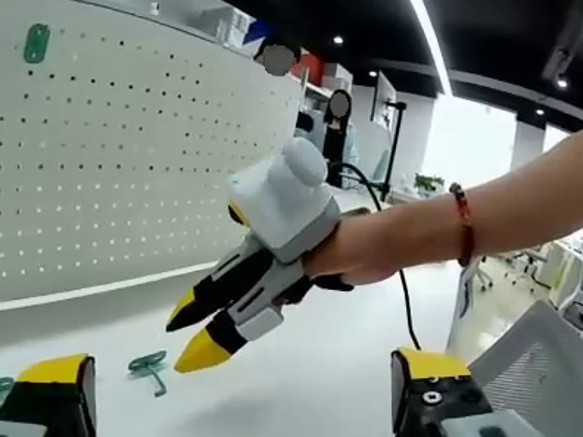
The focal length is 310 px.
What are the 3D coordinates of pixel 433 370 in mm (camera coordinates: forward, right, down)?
(94, 53, 53)

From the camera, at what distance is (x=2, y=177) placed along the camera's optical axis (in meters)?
0.217

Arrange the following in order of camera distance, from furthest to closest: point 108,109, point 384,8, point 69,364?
point 384,8, point 108,109, point 69,364

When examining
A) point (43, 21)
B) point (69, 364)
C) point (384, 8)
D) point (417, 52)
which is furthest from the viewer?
point (417, 52)

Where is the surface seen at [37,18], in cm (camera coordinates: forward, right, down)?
(18.7, -24.8, -21.0)

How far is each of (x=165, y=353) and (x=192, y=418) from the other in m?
0.079

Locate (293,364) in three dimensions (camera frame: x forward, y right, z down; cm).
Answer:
(34.8, 0.8, 17.5)

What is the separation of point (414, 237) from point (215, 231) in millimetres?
380

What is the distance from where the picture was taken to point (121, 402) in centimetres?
21.6

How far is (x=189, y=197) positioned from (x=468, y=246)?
15.17 inches

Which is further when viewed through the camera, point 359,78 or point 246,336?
point 359,78

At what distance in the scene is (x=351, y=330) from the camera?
453mm

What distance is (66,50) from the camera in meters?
0.232

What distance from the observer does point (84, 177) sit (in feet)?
1.000

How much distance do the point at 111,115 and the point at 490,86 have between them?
223.91 inches

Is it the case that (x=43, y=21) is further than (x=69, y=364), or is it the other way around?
(x=43, y=21)

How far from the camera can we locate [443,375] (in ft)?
0.294

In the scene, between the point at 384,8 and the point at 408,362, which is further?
the point at 384,8

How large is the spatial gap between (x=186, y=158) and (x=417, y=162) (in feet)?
18.911

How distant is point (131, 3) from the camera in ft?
6.837

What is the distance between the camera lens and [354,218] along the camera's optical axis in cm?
24.9

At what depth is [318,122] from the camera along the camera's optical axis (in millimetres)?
2514

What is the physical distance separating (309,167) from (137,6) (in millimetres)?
3078
